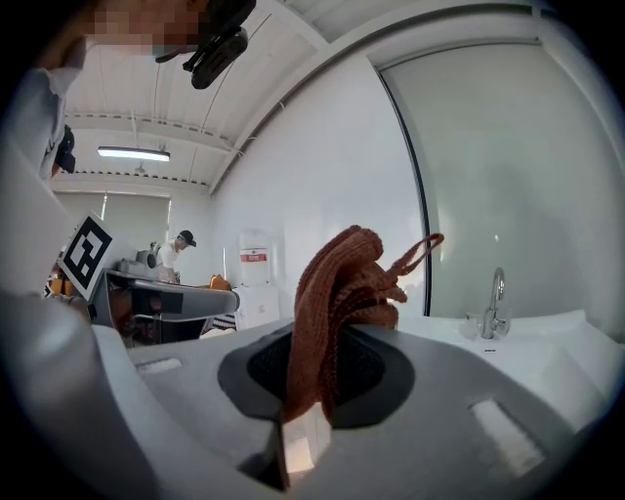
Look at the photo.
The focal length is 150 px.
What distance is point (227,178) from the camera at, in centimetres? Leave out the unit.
252.6
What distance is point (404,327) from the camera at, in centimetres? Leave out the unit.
53.1
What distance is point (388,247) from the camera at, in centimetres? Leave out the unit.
63.0
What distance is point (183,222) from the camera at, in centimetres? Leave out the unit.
266.7
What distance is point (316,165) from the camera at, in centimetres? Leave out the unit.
94.3
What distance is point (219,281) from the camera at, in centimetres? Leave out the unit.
203.4
